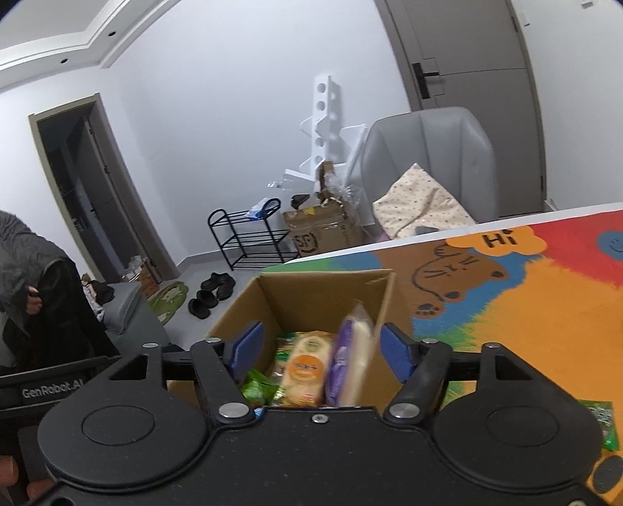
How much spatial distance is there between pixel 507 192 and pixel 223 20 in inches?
93.86

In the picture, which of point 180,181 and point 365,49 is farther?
point 180,181

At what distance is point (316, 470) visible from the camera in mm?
41

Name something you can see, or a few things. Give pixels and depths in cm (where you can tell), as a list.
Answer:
- purple packet (347, 358): 24.5 cm
- green snack packet (602, 420)
- mat (545, 311): 25.8 cm
- orange-labelled pack (306, 370): 24.6 cm

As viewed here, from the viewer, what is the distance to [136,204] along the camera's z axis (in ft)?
7.737

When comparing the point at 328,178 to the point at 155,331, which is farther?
the point at 328,178

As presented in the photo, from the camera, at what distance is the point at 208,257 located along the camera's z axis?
2733 mm

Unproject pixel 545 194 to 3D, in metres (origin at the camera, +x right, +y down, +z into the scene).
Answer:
(1.609, -0.448, 1.586)

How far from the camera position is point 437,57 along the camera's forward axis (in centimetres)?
137.9

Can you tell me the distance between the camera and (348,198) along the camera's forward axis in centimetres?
174.9

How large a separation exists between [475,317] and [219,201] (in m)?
2.357

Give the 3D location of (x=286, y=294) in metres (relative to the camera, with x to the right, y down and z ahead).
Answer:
(-0.037, 0.042, 0.322)

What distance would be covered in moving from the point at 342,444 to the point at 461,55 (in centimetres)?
200.4

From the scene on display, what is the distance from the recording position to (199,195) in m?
2.374

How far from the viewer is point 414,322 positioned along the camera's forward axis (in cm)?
33.3

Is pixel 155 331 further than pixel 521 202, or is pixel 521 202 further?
pixel 521 202

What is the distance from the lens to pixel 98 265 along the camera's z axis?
269.0cm

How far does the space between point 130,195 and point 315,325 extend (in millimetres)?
2760
